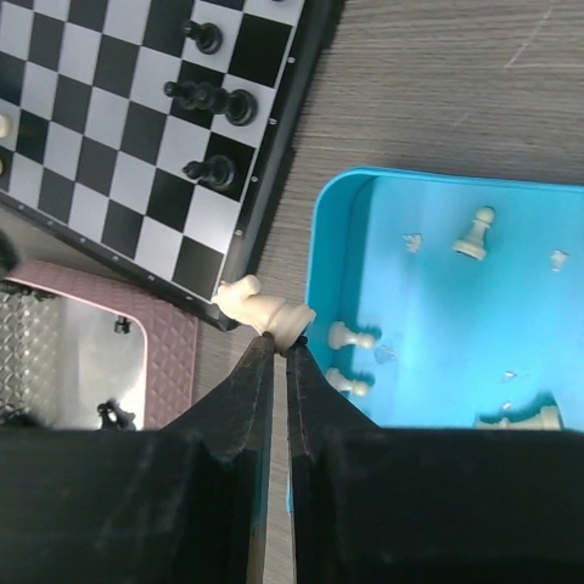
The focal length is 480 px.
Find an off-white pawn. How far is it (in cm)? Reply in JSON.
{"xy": [340, 335], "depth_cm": 25.9}
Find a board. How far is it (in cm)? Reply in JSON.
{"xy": [99, 146], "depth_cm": 30.7}
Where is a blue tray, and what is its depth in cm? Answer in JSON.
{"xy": [501, 335], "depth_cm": 23.5}
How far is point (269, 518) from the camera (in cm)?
31.7
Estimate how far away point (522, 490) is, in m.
0.032
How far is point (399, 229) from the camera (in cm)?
24.8
